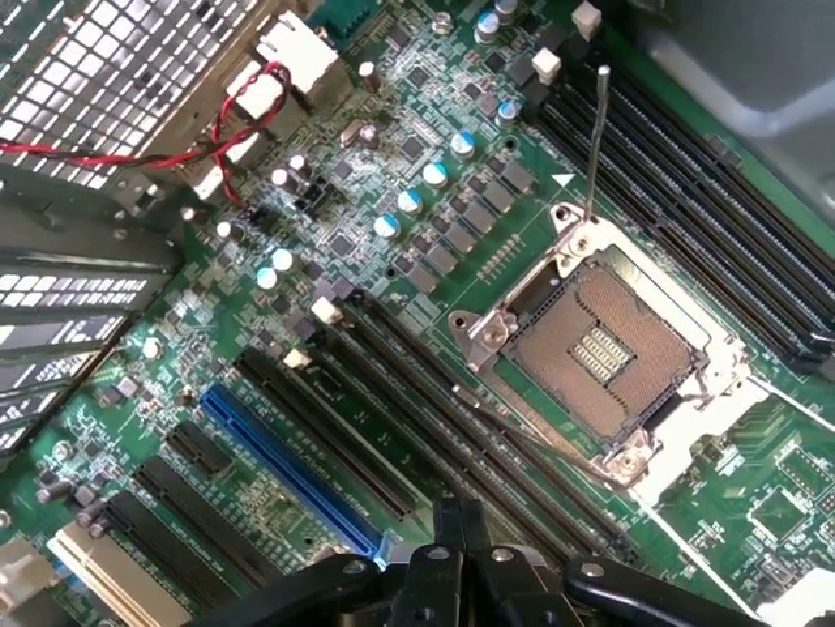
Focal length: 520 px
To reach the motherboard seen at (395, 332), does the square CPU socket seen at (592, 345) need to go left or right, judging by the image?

left

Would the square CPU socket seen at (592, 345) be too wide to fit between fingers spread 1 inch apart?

yes

